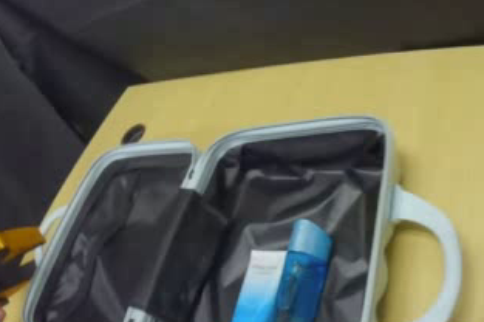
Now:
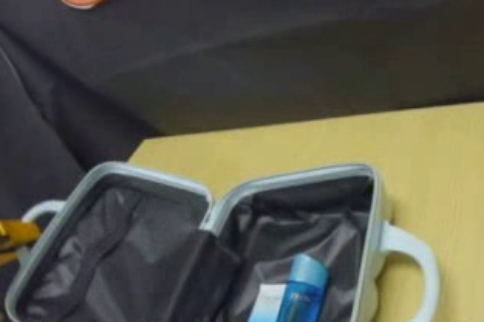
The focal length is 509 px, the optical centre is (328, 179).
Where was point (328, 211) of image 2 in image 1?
[327, 166]
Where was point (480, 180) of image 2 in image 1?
out of view
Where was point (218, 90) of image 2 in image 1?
[205, 32]
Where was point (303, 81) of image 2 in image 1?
[299, 20]
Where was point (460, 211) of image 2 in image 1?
[474, 168]
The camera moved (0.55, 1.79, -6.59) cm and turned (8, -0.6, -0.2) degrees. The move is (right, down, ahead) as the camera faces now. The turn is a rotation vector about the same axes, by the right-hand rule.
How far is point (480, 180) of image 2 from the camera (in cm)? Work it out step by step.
In image 1: out of view, so can't triangulate
Depth by eye: about 61.6 cm
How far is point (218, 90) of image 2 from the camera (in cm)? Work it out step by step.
In image 1: (205, 32)
Lens distortion: too large to triangulate
Depth by eye: about 81.1 cm
